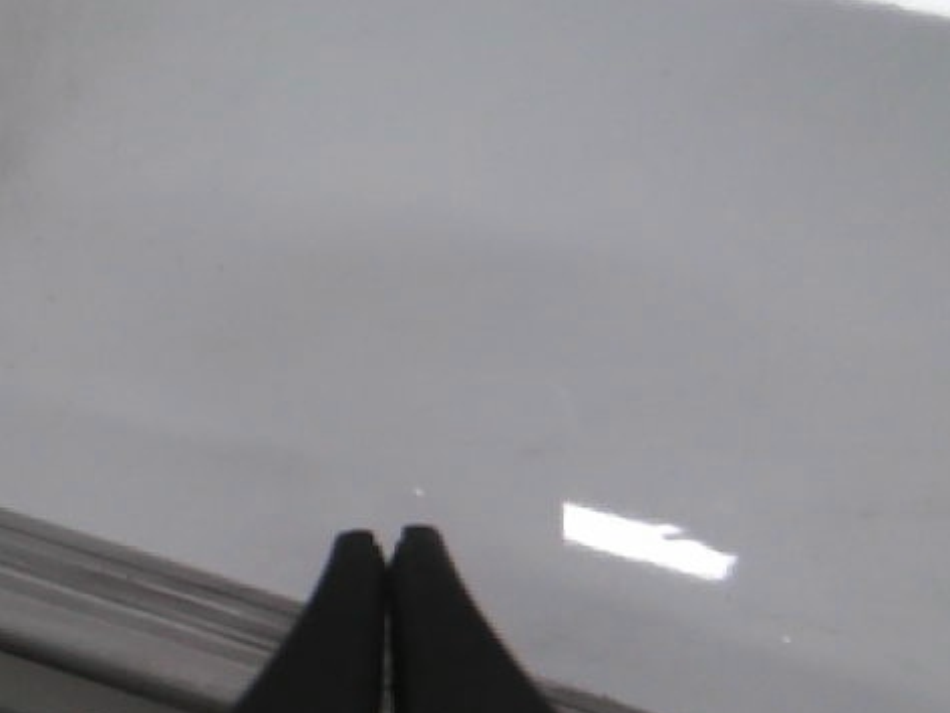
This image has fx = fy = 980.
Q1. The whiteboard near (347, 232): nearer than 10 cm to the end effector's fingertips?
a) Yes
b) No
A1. a) Yes

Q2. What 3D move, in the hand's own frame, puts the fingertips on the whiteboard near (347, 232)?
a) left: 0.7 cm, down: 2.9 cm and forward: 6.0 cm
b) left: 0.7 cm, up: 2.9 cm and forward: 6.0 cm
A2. b) left: 0.7 cm, up: 2.9 cm and forward: 6.0 cm

